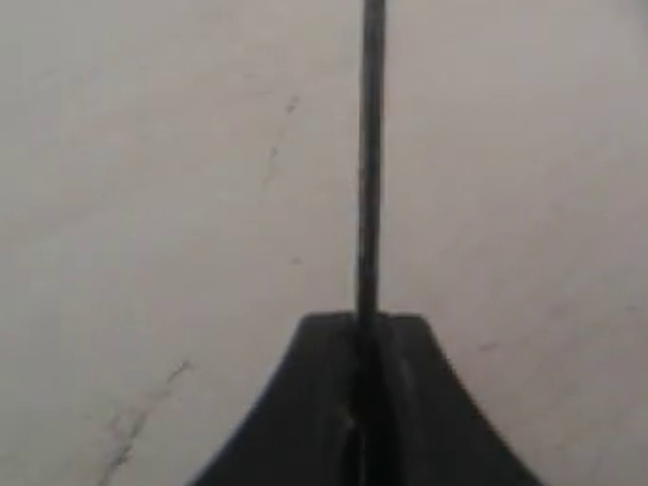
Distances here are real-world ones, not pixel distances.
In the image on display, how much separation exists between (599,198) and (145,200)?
0.366ft

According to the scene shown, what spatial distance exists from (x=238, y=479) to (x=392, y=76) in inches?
6.36

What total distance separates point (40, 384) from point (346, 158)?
0.301 ft

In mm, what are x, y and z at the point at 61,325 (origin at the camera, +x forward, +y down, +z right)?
(235, 20, -64)

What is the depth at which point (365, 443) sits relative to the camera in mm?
109

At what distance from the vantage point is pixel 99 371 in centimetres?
23.5

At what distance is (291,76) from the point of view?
230 millimetres

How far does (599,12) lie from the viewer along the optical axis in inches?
8.88

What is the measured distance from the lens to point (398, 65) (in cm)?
22.9

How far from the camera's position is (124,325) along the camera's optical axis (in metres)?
0.234

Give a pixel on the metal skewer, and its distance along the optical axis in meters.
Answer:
(373, 27), 0.229 meters

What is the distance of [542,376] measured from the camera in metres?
0.229

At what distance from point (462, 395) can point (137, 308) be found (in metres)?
0.150

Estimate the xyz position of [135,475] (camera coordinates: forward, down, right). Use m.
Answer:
(0.235, 0.055, -0.045)

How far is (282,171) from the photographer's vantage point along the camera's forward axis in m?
0.231
